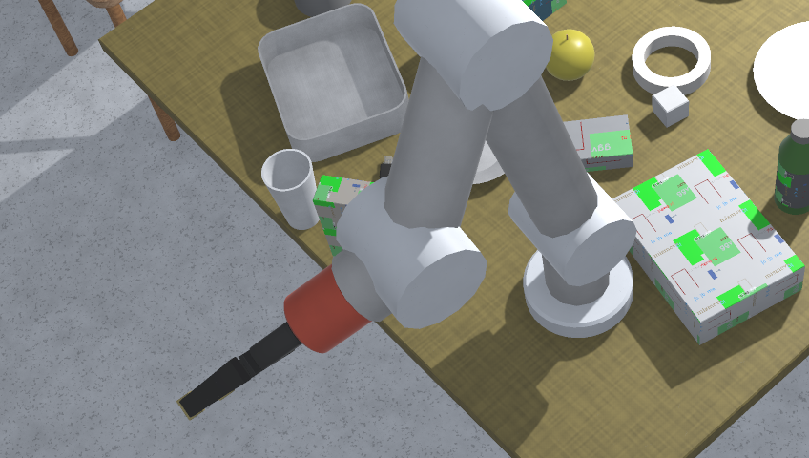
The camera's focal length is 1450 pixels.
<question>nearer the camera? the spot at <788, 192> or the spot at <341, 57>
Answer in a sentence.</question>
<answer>Of the spot at <788, 192> and the spot at <341, 57>, the one in front from the camera's view is the spot at <788, 192>.</answer>
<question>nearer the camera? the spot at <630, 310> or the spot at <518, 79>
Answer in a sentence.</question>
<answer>Of the spot at <630, 310> and the spot at <518, 79>, the one in front from the camera's view is the spot at <518, 79>.</answer>
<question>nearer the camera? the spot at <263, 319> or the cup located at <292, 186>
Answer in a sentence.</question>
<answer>Of the spot at <263, 319> and the cup located at <292, 186>, the one in front from the camera's view is the cup located at <292, 186>.</answer>
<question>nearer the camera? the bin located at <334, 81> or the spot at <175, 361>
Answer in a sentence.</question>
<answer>Of the bin located at <334, 81> and the spot at <175, 361>, the one in front from the camera's view is the bin located at <334, 81>.</answer>
